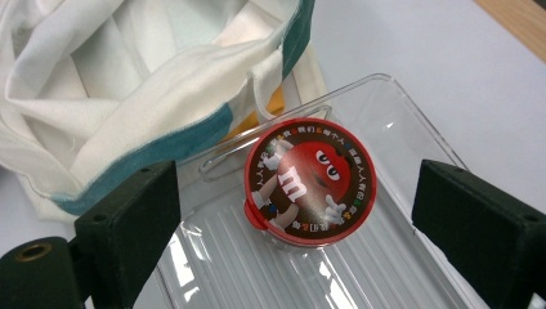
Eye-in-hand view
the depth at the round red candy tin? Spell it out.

five inches

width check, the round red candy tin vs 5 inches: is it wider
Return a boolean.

false

